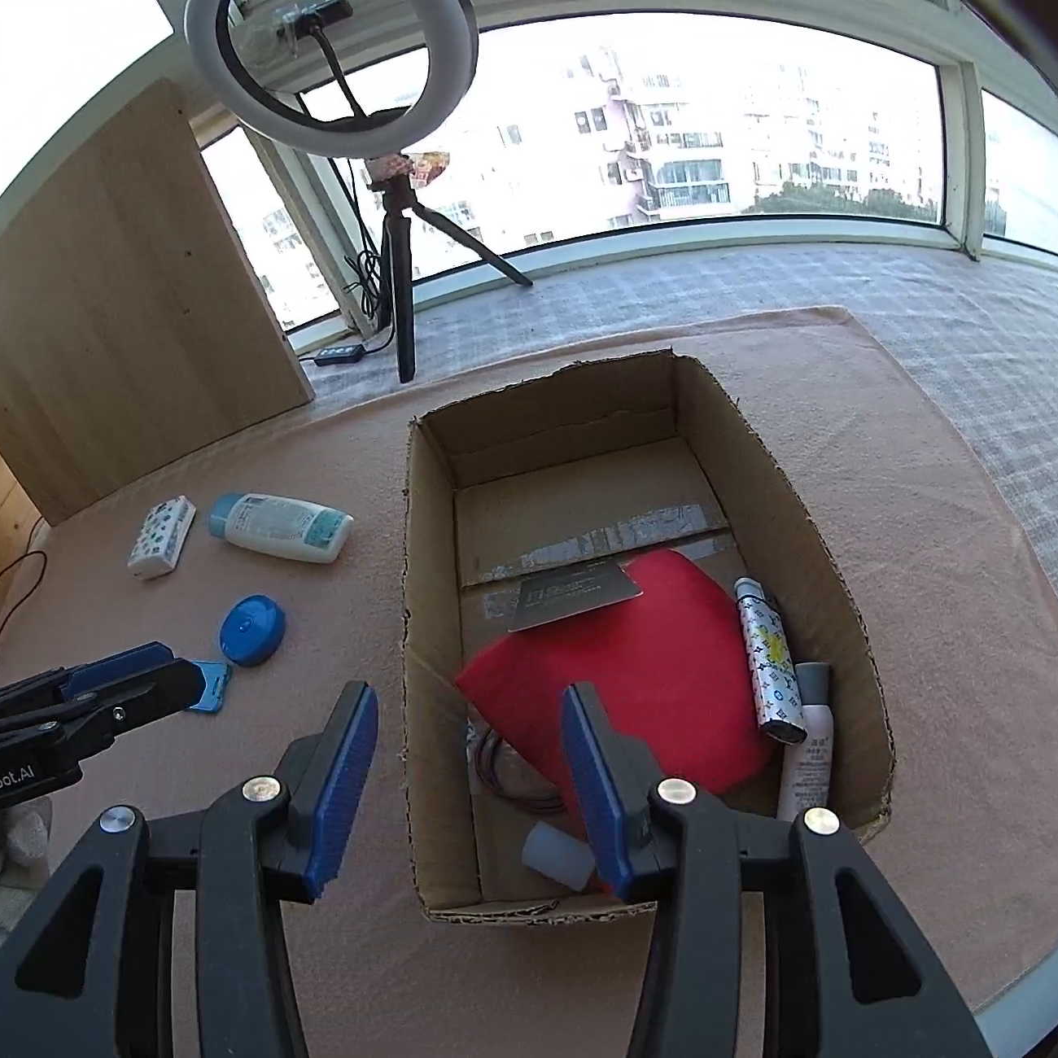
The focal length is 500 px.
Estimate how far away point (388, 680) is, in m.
0.267
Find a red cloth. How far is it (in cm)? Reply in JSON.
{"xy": [627, 684], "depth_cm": 16.6}
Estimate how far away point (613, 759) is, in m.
0.086
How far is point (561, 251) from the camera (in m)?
0.500
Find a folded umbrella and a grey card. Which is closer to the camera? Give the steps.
Folded umbrella: at (769, 661), depth ≈ 16.5 cm
Grey card: at (576, 600), depth ≈ 19.1 cm
Comparison: 16.5 < 19.1
Closer to the camera: folded umbrella
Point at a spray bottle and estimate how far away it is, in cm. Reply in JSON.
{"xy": [809, 741], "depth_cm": 14.9}
